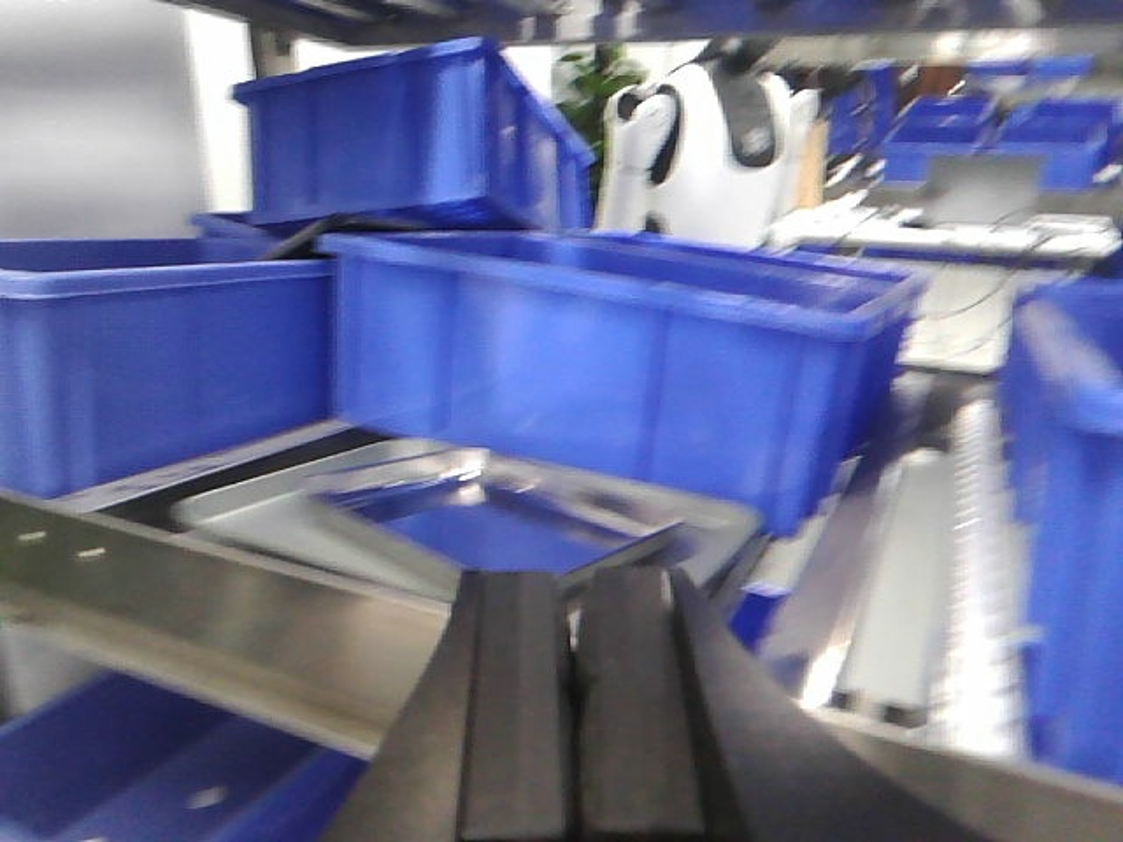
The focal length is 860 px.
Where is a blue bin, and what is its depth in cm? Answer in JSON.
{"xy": [430, 135], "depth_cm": 94.6}
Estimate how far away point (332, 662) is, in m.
0.485
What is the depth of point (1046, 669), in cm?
38.9
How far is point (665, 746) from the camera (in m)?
0.087
